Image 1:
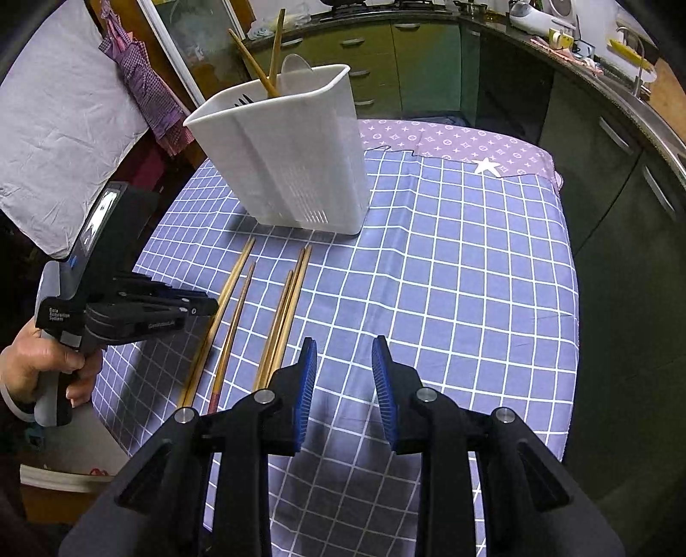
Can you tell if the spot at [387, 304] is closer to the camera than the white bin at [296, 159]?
No.
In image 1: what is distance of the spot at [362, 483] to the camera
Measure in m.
0.162 meters.
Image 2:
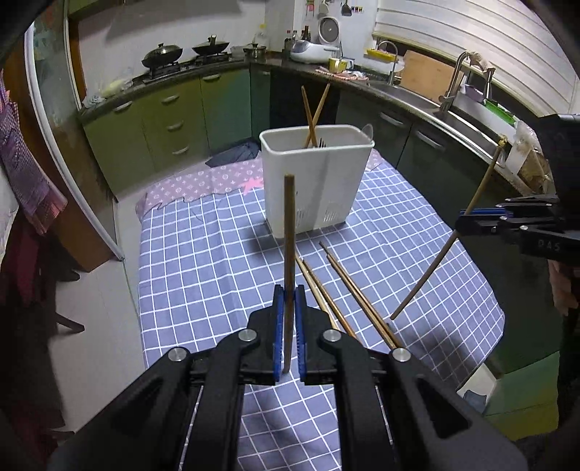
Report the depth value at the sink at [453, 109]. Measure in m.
0.843 meters.
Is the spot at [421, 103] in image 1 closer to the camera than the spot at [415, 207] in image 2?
No.
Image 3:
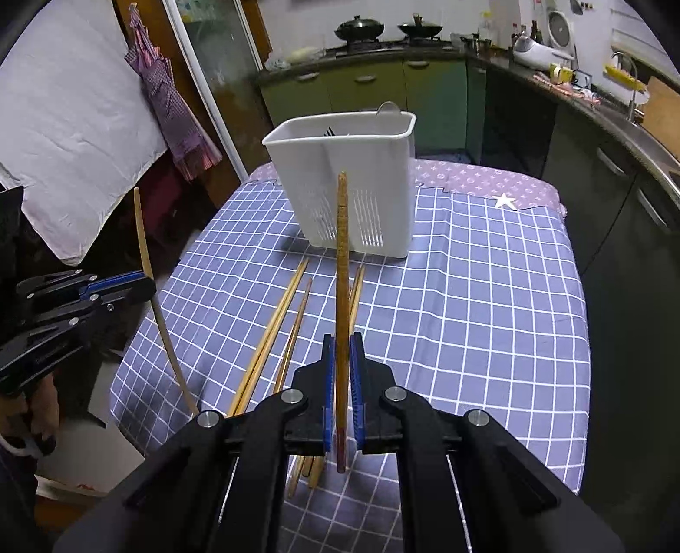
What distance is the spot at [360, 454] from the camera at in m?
0.194 meters.
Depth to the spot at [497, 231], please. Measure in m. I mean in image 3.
0.310 meters.
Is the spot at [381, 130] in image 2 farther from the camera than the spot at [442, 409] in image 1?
Yes.
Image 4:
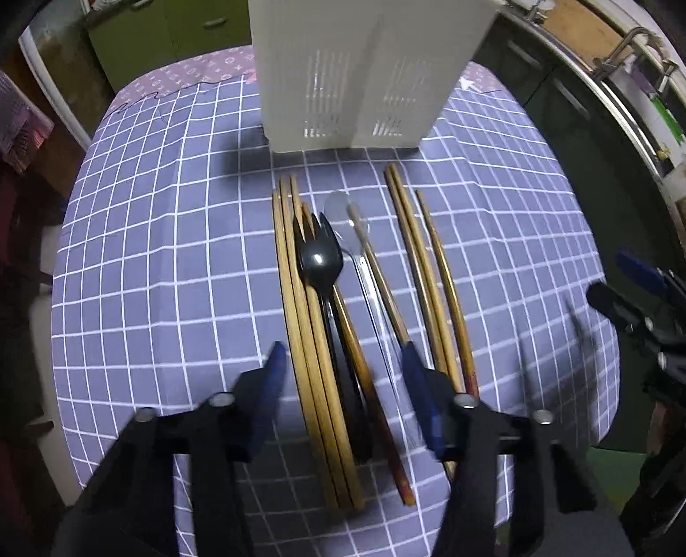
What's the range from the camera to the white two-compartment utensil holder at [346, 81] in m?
0.153 meters.
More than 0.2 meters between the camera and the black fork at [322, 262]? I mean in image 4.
No.
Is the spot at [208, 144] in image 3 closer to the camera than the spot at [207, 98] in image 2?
Yes.
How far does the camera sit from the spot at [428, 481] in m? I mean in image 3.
0.046 meters.
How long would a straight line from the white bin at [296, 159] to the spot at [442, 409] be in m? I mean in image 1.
0.189 meters.
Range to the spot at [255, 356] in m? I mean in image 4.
0.169 meters.
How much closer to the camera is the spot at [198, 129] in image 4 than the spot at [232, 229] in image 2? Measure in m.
0.149 meters.
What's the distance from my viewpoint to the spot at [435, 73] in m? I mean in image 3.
1.172 meters.
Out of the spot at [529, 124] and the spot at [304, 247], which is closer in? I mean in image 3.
The spot at [304, 247].
